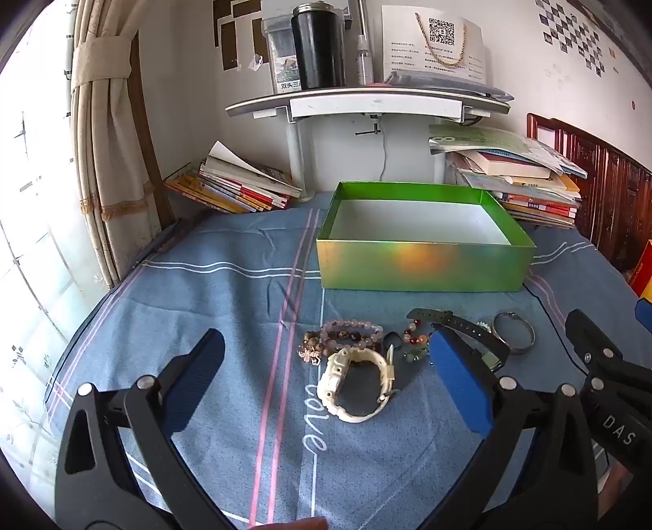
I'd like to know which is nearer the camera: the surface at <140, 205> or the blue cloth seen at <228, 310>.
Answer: blue cloth seen at <228, 310>
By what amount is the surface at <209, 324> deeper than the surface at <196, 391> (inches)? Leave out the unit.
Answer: 8.1
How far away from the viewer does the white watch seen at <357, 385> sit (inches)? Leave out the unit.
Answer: 8.1
